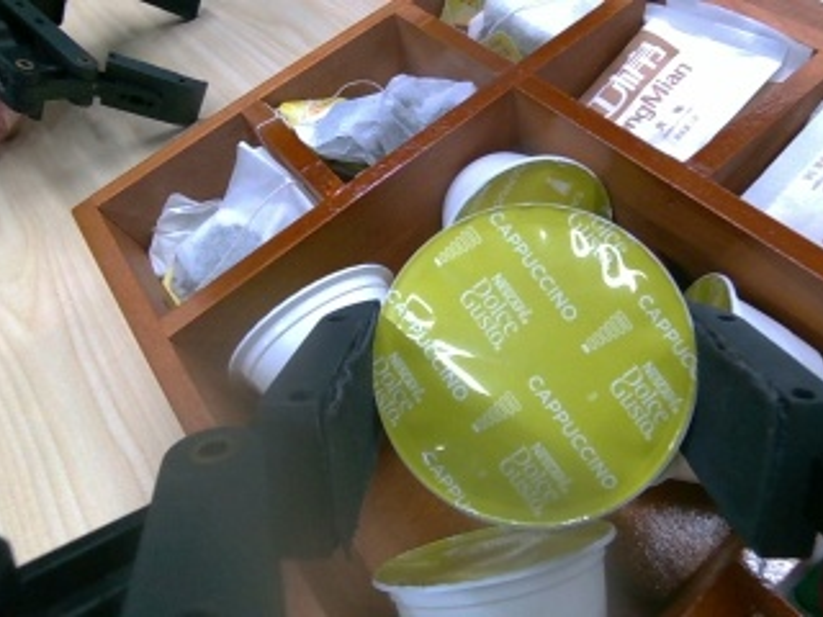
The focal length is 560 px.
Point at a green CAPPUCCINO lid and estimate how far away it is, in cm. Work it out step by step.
Position in the image: (536, 379)
Opposite edges: (374, 366), (693, 366)
Apparent span = 693 − 374 = 319 px
True span ≈ 4.8 cm
Depth = focal length × true span ÷ apparent span = 560 × 4.8 ÷ 319 = 8.4 cm
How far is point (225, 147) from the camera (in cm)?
18.8
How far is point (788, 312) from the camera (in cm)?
13.2
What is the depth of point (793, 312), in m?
0.130
